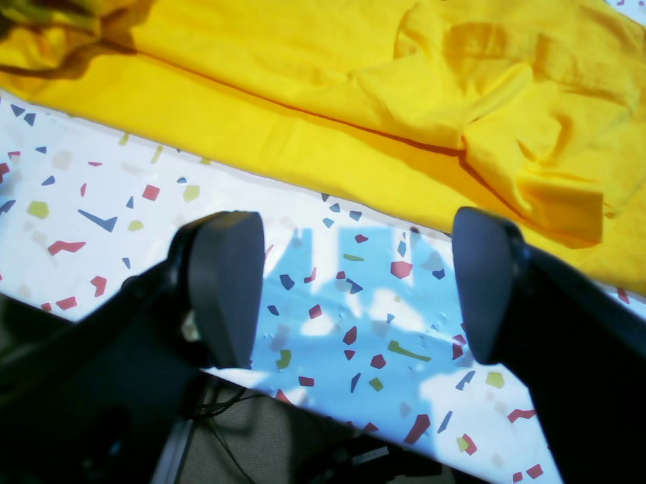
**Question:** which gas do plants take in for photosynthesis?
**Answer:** carbon dioxide

**Question:** From this vantage point, how far off is the T-shirt located at (352, 87)? I need it in inches.
**Answer:** It's 9.2 in away.

**Question:** The T-shirt located at (352, 87) is how far from point (145, 109)? I need it in inches.
**Answer:** 5.3 in

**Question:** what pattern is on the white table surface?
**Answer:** multicolored terrazzo-style chips

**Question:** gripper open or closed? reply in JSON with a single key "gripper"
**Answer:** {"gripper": "open"}

**Question:** From the camera's viewpoint, is point (245, 328) closer in than point (295, 254)? Write 1 for yes and 0 for no.
**Answer:** 1

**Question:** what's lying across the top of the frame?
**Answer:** It's a piece of yellow fabric, possibly a garment.

**Question:** What is the depth value of point (145, 109)? I need it in inches.
**Answer:** Around 9.7 in.

